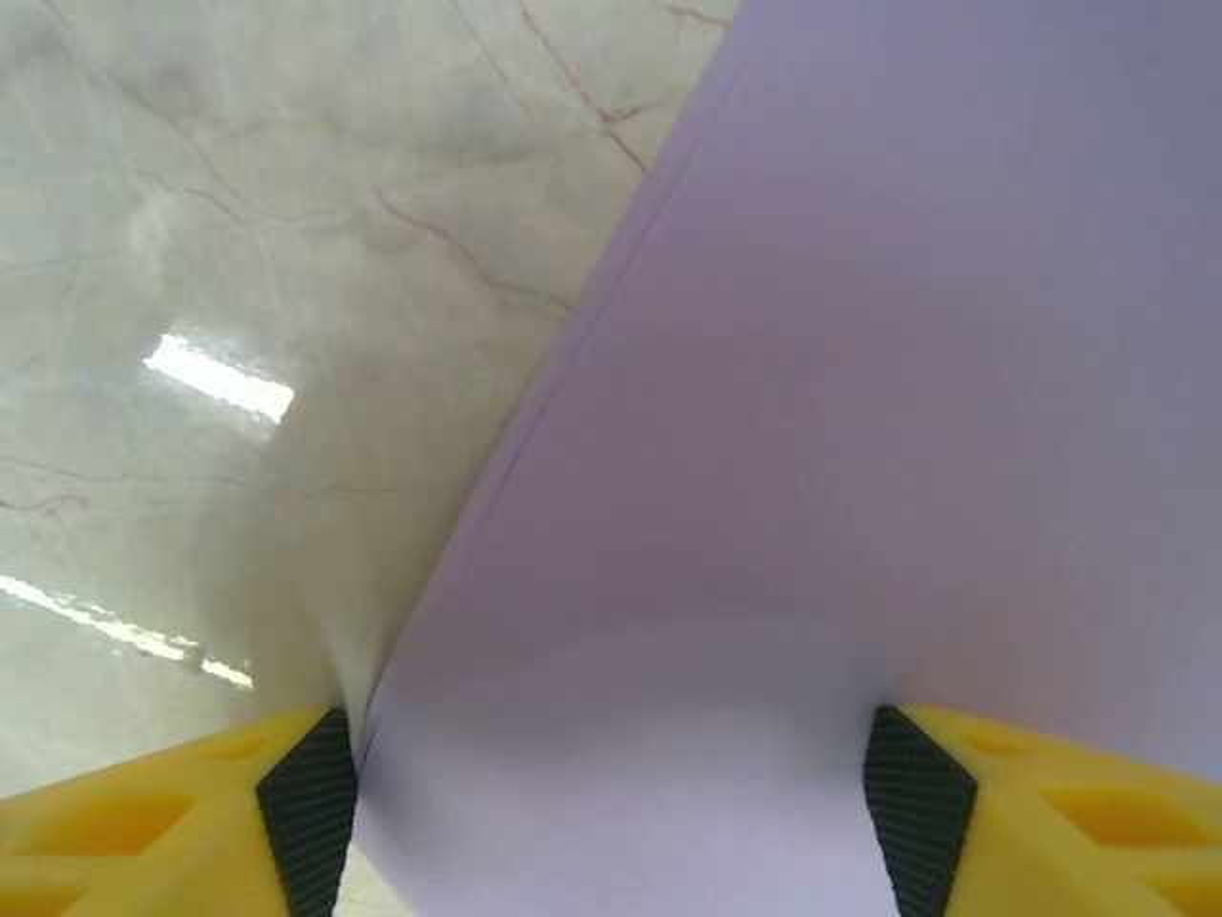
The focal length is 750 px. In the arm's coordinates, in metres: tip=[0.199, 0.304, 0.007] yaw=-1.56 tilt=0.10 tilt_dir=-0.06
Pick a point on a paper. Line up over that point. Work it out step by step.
Paper: at (863, 438)
Going straight down, the gripper lands at: (614, 744)
Gap right in the picture ~ 0.025 m
Gap up in the picture ~ 0.041 m
Picture right, in the arm's axes = (cos(yaw), sin(yaw)) = (cos(-1.56), sin(-1.56)) = (0.011, -1.000)
Picture up, in the arm's axes = (-sin(yaw), cos(yaw)) = (1.000, 0.011)
Move = gap right * picture right + gap up * picture up = 0.025 * (0.011, -1.000) + 0.041 * (1.000, 0.011) = (0.041, -0.025) m
Goal = tip + move = (0.199, 0.304) + (0.041, -0.025) = (0.240, 0.279) m
Length of the move = sqrt(0.041**2 + (-0.025)**2) = 0.048 m
Lined up before moving (within 0.02 m)? 0.048 >= 0.02, so no
